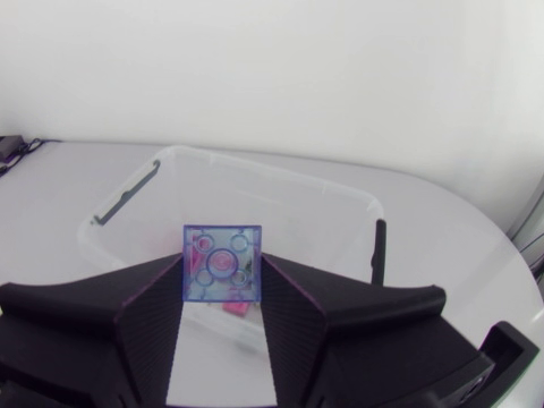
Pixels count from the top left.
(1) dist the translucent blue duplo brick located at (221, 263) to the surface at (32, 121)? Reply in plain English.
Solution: 39.6 in
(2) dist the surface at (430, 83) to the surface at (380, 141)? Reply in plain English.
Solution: 7.9 in
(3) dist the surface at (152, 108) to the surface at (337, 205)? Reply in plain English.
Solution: 20.7 in
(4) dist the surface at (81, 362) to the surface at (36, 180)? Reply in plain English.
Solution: 30.5 in
